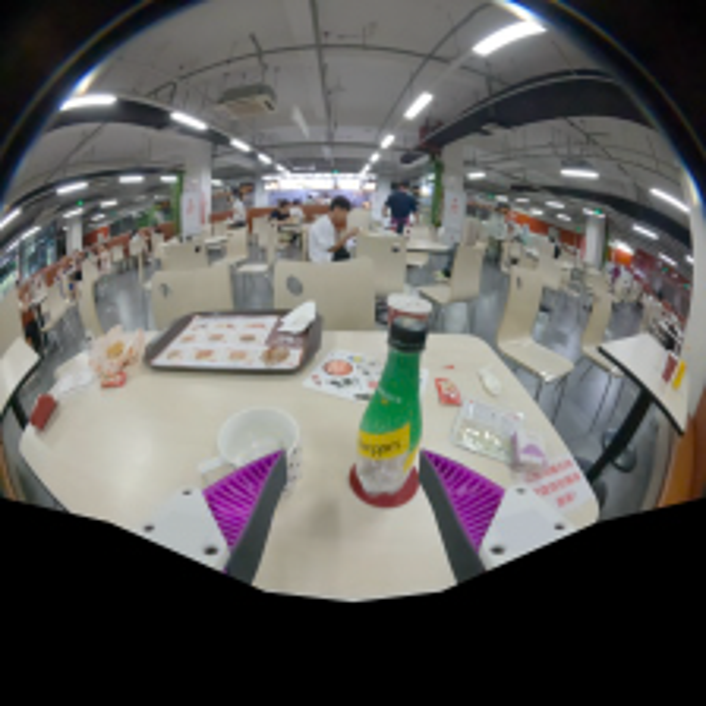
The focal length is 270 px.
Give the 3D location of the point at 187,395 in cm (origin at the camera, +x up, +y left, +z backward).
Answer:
(-8.0, 30.3, -42.9)

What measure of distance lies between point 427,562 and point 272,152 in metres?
8.099

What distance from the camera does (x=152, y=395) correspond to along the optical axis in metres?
0.414

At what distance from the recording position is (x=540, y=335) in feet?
8.418

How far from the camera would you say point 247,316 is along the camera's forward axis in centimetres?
71.3

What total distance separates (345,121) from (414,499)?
21.718ft

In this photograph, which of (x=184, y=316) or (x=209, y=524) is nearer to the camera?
(x=209, y=524)

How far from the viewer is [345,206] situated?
2.290 meters

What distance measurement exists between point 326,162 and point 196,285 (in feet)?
24.812

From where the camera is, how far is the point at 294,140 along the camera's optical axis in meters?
5.255

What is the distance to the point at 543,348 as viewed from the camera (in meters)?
1.312

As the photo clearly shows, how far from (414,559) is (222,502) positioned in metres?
0.241

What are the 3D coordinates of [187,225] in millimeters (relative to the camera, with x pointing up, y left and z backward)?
(2961, 3926, -5066)

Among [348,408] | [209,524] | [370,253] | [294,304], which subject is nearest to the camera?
[209,524]

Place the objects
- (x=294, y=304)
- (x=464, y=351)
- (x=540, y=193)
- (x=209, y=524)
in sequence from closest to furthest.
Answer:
(x=209, y=524) < (x=464, y=351) < (x=294, y=304) < (x=540, y=193)

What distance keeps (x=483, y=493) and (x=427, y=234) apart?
3.889 metres

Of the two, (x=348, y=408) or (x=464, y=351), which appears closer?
(x=348, y=408)

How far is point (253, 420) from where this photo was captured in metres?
0.310

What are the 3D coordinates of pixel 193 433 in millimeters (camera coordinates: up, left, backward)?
(-125, 246, -356)

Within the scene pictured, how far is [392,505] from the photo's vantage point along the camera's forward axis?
0.936ft

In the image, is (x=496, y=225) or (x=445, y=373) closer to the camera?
(x=445, y=373)

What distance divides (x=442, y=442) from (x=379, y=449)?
8.76 inches

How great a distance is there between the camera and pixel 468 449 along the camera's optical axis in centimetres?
36.3
